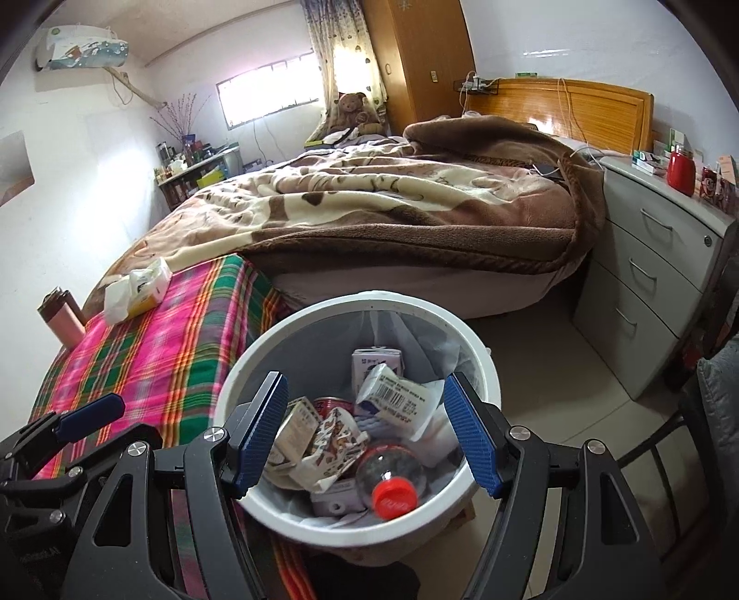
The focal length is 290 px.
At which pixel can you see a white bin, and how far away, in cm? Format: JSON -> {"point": [259, 351], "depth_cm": 27.6}
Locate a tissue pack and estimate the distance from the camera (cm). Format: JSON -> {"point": [139, 289], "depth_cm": 36.6}
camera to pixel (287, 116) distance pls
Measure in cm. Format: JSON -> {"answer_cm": 213.3}
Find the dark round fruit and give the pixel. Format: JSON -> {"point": null}
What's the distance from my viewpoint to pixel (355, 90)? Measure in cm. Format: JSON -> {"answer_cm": 197.6}
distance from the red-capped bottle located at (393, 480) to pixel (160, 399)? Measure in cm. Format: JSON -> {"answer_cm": 25.7}
